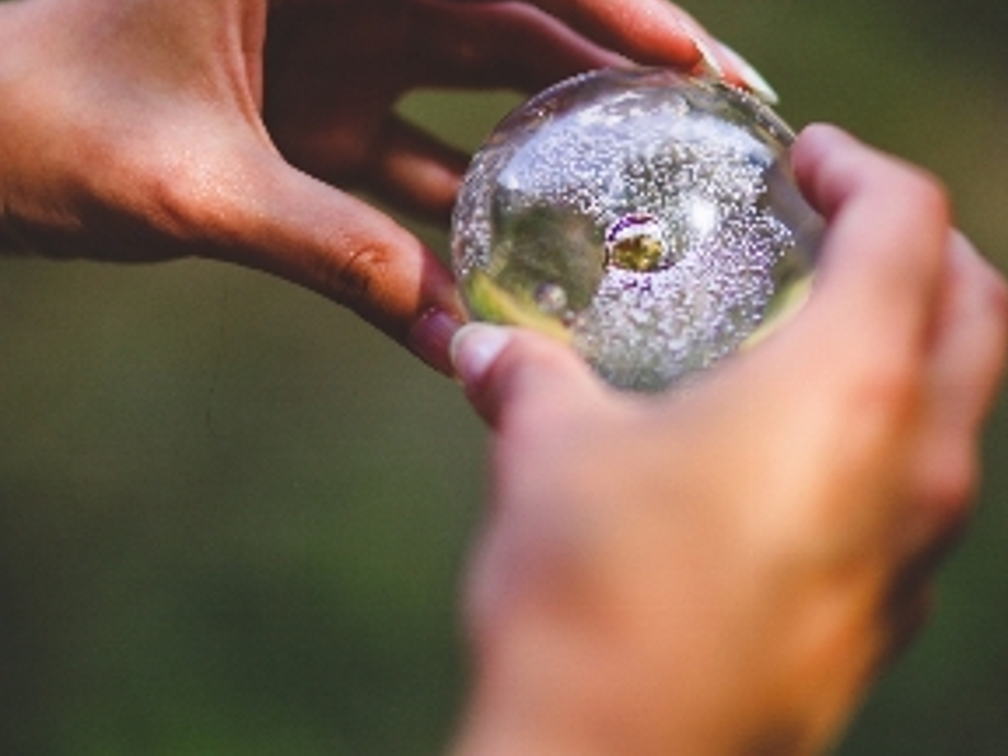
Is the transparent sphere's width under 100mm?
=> Yep
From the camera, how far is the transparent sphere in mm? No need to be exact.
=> 432
